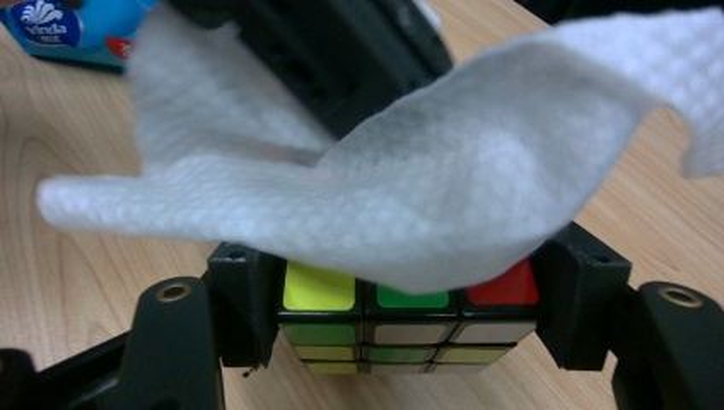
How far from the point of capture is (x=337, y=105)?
0.069m

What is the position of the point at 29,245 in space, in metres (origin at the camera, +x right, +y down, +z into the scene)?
(-0.146, 0.018, 0.163)

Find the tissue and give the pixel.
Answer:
(410, 197)

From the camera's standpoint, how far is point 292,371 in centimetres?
15.4

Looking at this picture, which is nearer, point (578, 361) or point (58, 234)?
point (578, 361)

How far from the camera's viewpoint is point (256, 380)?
14.9 centimetres

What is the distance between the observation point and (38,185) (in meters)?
0.180

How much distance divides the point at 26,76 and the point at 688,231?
0.438 meters

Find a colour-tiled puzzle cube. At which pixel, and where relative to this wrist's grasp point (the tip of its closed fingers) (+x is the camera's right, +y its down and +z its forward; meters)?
[367, 328], offset (-0.008, 0.016, -0.044)

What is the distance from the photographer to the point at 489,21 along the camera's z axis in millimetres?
388

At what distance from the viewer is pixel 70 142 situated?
19.9 centimetres

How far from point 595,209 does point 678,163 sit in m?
0.123

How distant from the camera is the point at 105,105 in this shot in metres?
0.219

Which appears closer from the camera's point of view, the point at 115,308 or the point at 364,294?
the point at 364,294

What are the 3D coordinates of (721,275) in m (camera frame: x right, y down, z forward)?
(0.229, 0.045, 0.235)

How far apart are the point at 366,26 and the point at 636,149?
32.9 centimetres

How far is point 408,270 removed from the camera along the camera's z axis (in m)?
0.077

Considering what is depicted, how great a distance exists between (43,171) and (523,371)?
0.255 metres

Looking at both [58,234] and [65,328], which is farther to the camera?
[58,234]
